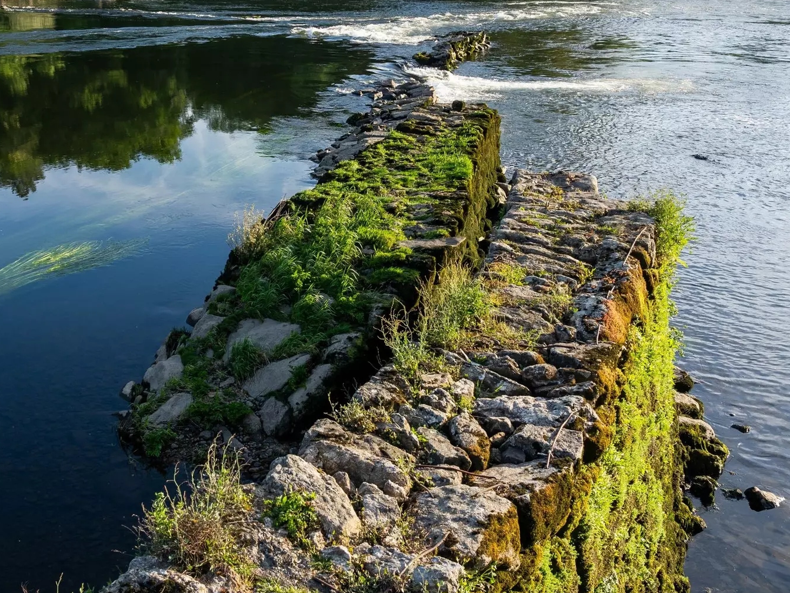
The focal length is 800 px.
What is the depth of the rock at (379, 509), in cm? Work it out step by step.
Endpoints: (373, 483), (374, 529)
Physical span ≈ 26.0 cm
Span in the image = sqrt((374 - 373)^2 + (529 - 483)^2) = 46 px
Depth = focal length * physical span / span in the image = 800 * 26.0 / 46 = 452.2 cm
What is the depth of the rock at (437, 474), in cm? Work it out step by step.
Endpoints: (417, 475), (464, 472)
Physical span ≈ 28.3 cm
Span in the image = sqrt((464 - 417)^2 + (475 - 472)^2) = 47 px
Depth = focal length * physical span / span in the image = 800 * 28.3 / 47 = 481.7 cm
